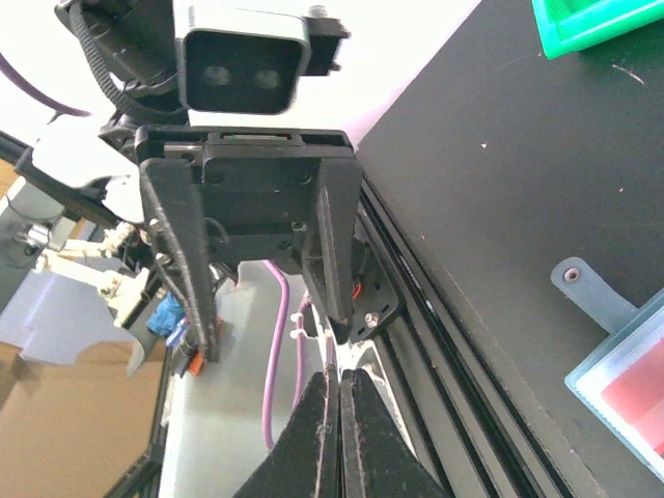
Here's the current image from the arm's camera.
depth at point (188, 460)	59 cm
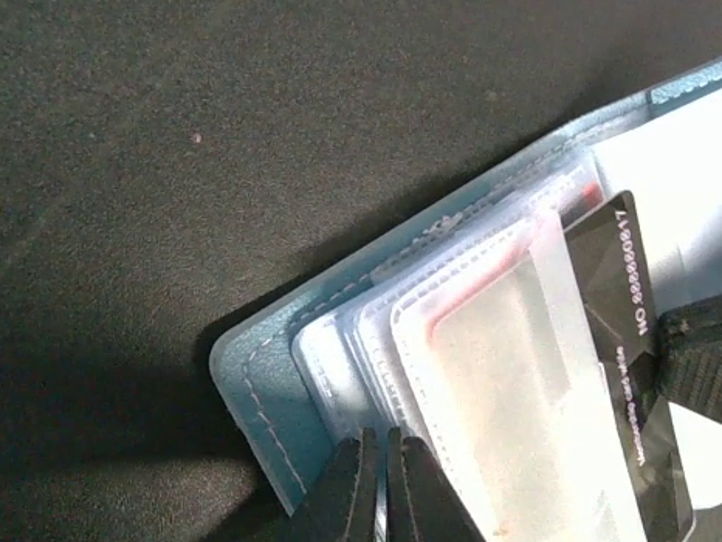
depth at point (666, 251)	12 cm
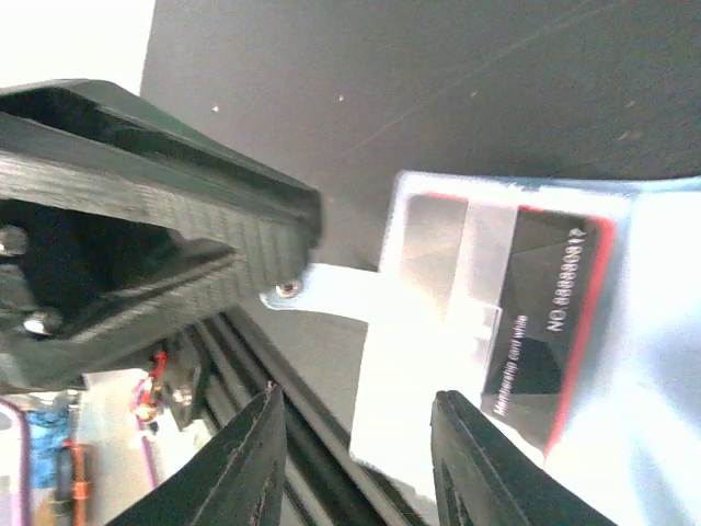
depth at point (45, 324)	10 cm
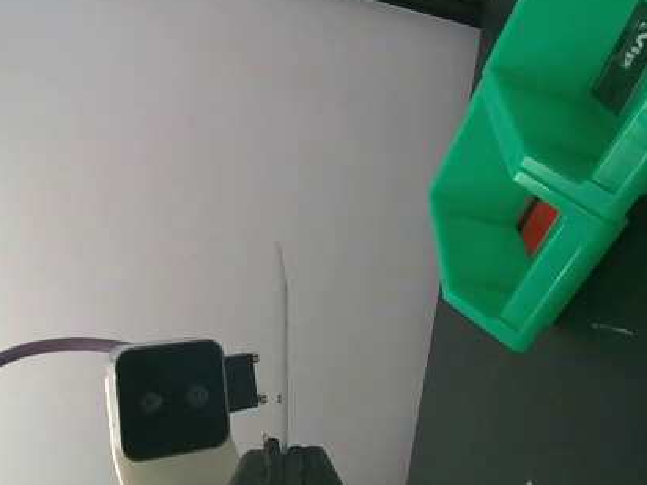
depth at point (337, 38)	84 cm
